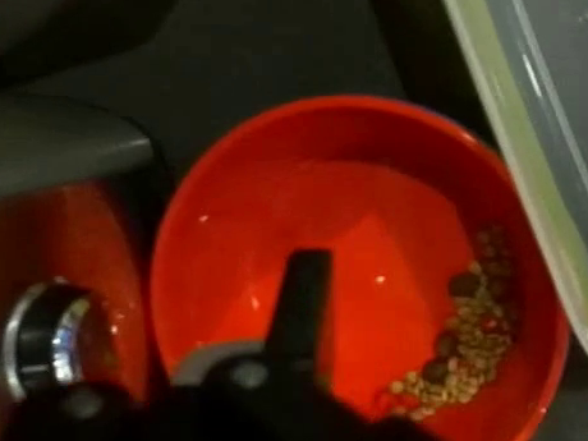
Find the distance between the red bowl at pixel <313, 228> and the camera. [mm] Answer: Roughly 368 millimeters.
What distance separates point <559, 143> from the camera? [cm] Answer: Roughly 33.1 centimeters.
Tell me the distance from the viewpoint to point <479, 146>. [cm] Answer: Roughly 30.6 centimeters.
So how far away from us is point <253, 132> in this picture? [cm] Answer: Roughly 32.9 centimeters.
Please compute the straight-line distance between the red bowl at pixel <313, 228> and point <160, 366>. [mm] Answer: Roughly 77 millimeters.
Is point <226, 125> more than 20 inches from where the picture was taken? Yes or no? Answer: No.
